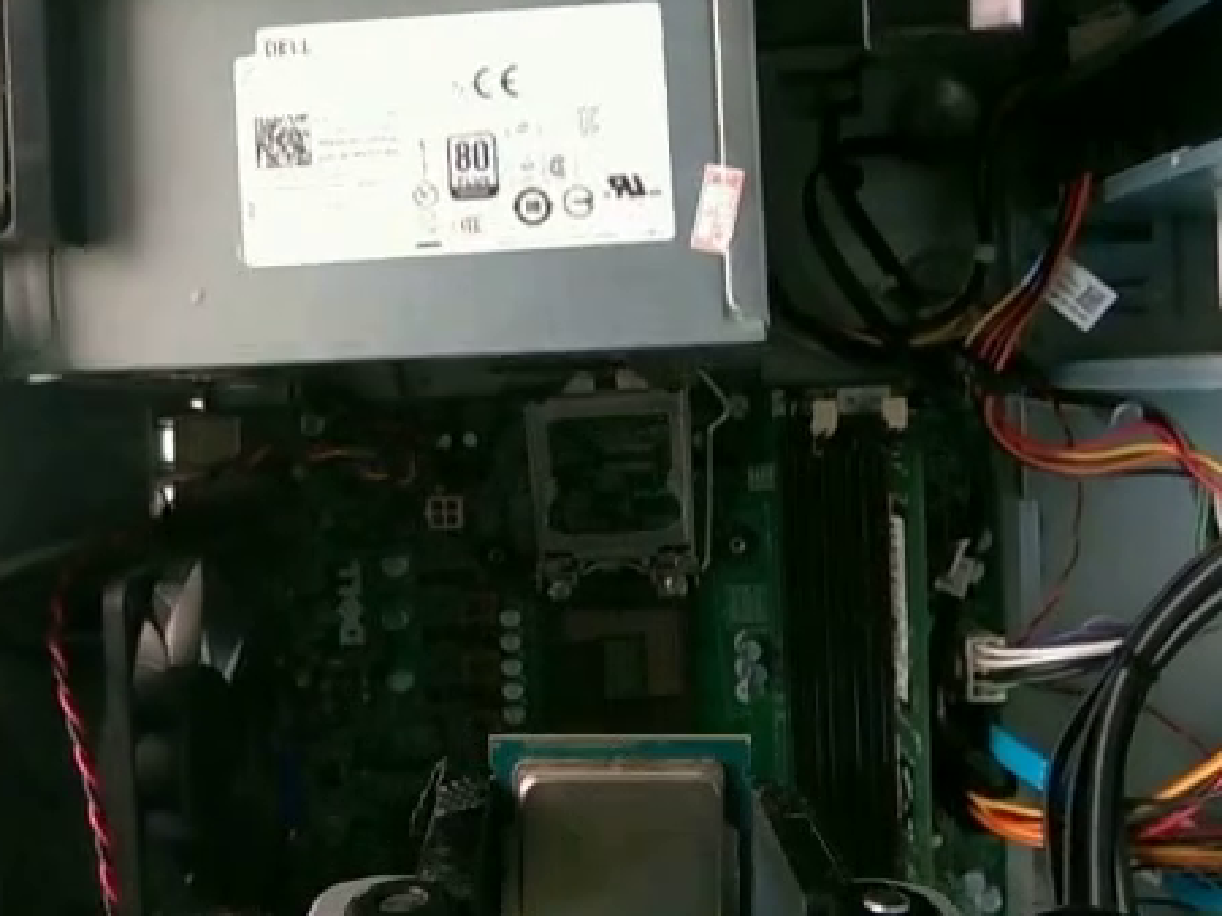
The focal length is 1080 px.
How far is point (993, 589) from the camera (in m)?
0.336
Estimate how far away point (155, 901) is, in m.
0.221
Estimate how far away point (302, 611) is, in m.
0.339
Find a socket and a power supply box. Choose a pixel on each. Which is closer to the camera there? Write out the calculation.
Socket: pixel (613, 665), depth ≈ 33.4 cm
Power supply box: pixel (399, 139), depth ≈ 19.4 cm
Comparison: 19.4 < 33.4
Closer: power supply box
